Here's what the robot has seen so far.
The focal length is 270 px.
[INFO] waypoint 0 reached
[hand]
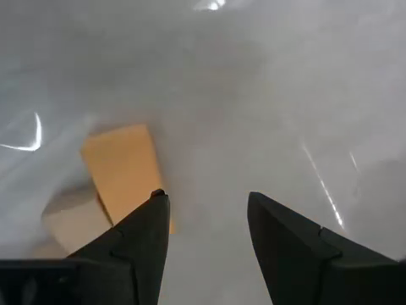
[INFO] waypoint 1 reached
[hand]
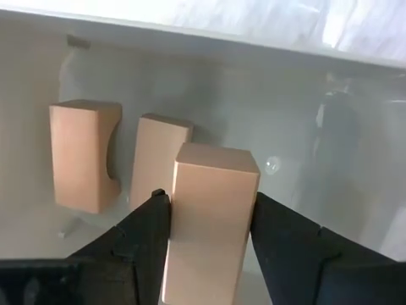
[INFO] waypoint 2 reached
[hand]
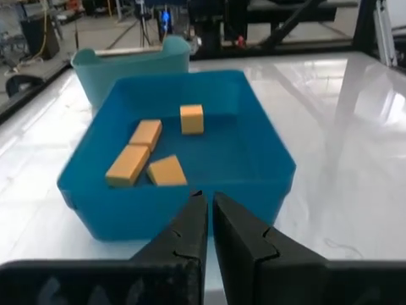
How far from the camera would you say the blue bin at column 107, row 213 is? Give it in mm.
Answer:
The depth is 227 mm.
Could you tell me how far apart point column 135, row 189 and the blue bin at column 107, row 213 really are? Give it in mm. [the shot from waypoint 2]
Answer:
Best guess: 39 mm.
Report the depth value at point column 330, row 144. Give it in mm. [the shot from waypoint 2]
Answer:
The depth is 377 mm.
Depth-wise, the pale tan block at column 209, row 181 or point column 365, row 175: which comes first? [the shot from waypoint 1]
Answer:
The closer one is the pale tan block at column 209, row 181.
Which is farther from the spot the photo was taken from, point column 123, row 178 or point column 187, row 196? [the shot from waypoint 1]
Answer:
That would be point column 123, row 178.
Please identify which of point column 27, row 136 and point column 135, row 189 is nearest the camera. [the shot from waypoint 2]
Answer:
Point column 135, row 189 is nearer the lens.
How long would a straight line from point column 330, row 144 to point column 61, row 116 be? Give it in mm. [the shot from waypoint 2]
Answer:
443 mm
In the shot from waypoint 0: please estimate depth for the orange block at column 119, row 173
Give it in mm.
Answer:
Around 134 mm.
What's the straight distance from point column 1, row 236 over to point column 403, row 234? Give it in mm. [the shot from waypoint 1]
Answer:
About 227 mm.
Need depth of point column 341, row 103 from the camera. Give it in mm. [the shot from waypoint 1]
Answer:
The depth is 151 mm.
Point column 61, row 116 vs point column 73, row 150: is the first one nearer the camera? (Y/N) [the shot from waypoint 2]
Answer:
N
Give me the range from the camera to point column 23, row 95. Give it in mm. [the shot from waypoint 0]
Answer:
Depth: 118 mm.
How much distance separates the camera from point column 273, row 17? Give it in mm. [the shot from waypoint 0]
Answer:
Close to 121 mm.
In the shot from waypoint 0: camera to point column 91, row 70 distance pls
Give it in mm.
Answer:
Approximately 118 mm.
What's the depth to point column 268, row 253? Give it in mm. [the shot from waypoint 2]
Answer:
Its depth is about 61 mm.
